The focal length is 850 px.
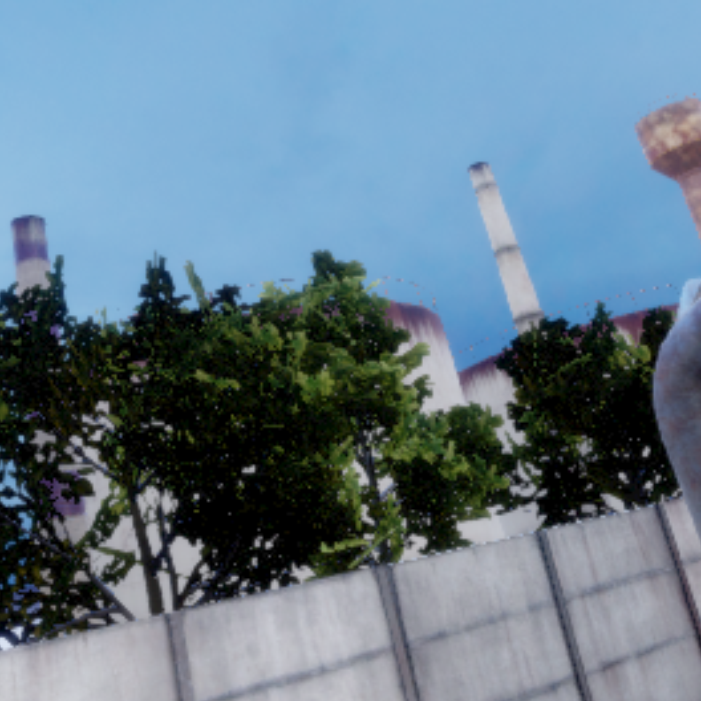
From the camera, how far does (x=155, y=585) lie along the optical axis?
43.3 feet

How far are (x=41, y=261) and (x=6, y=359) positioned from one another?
65318mm

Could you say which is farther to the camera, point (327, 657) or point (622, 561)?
point (622, 561)

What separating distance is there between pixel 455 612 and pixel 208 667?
355 cm

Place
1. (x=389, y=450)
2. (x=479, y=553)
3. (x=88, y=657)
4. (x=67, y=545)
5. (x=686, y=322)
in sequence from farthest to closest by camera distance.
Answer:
(x=389, y=450) → (x=67, y=545) → (x=479, y=553) → (x=88, y=657) → (x=686, y=322)

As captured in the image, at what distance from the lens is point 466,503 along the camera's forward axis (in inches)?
782

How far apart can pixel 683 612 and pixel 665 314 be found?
10766mm

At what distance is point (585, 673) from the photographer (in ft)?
41.7

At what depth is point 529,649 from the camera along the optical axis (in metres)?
12.2

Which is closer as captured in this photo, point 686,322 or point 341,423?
point 686,322

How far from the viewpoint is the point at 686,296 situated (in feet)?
55.3

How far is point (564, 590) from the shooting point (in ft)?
42.3

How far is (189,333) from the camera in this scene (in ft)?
38.3

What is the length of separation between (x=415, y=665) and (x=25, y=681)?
474 cm

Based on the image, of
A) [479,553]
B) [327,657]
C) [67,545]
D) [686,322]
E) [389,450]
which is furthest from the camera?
[389,450]

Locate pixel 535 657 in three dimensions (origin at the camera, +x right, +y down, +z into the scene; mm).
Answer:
(2322, 3954, 12205)

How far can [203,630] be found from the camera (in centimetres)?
951

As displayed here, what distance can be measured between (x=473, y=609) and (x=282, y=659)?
2939 mm

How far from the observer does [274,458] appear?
1321 cm

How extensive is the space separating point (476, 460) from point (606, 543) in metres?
5.46

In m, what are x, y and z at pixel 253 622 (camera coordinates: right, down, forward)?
(-1.16, 2.99, 9.92)

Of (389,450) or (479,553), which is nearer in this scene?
(479,553)

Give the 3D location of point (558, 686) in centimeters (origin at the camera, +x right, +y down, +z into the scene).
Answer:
(264, 435, 1233)
